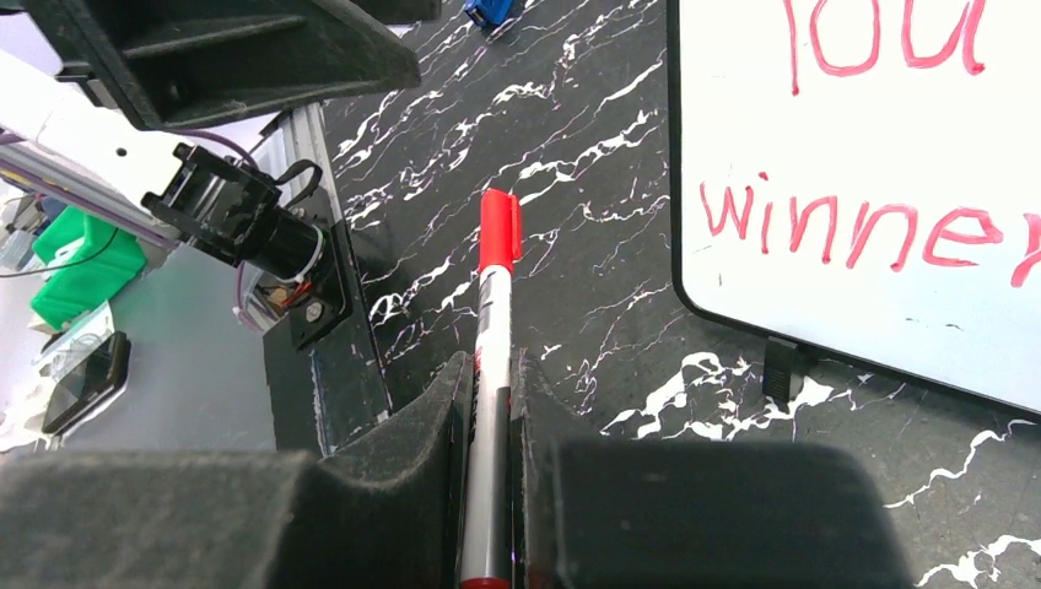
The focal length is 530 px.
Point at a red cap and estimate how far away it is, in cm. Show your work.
Position in the image: (500, 205)
Edges: (480, 230), (520, 232)
Size in the image = √((520 - 480)² + (232 - 230)²) = 40 px
Real size ≈ 1.4 cm
Distance = focal length · real size / size in the image = 530 · 1.4 / 40 = 18.6 cm
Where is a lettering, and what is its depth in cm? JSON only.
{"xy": [992, 236], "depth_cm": 17.7}
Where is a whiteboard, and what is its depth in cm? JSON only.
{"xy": [855, 107], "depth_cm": 18.6}
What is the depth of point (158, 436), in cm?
56.2
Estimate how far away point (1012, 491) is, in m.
0.208
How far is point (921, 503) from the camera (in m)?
0.221
